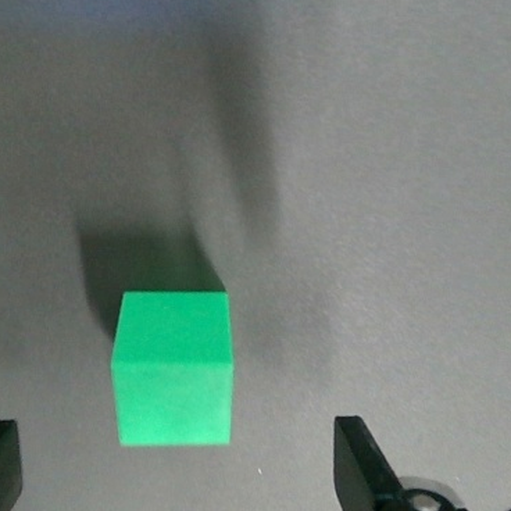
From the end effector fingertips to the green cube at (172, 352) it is 33 millimetres.
